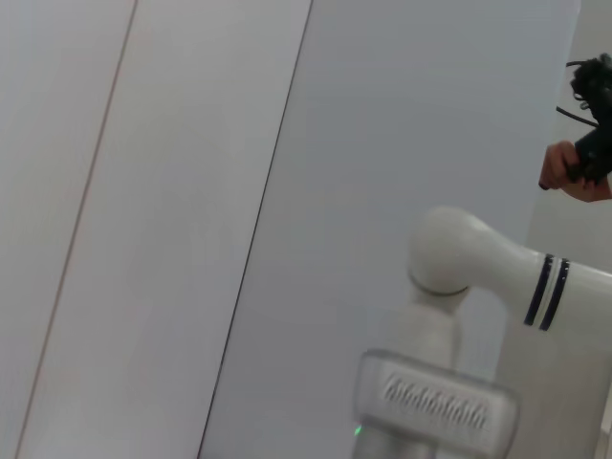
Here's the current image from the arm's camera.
1. Report the point-to-point distance between the point at (x=250, y=415) and the point at (x=132, y=236).
1) 366 mm
2) 778 mm
1) 366 mm
2. Of the two, the point at (x=207, y=107) and the point at (x=421, y=208), which is closest to the camera?
1) the point at (x=207, y=107)
2) the point at (x=421, y=208)
1) the point at (x=207, y=107)
3. Could you figure out which of the point at (x=132, y=236) and the point at (x=170, y=404) is farther away?
1) the point at (x=170, y=404)
2) the point at (x=132, y=236)
1) the point at (x=170, y=404)
